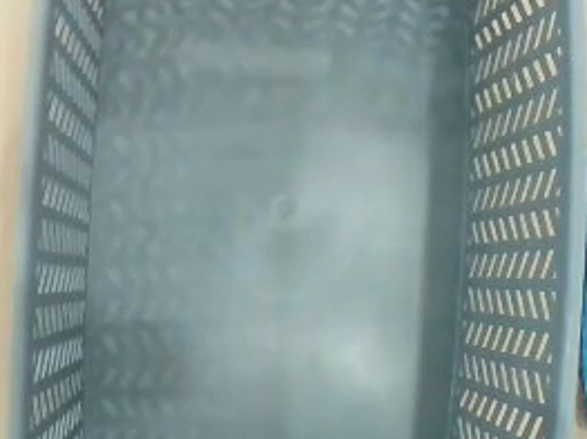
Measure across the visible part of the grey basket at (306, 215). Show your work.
Physical size ≈ 21.9 cm
Edge pixels: (26, 183), (583, 210)
Size in pixels = √((583 - 26)² + (210 - 183)²) = 558 px
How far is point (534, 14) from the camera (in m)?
0.330
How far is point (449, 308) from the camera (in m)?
0.427
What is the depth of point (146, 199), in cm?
41.6
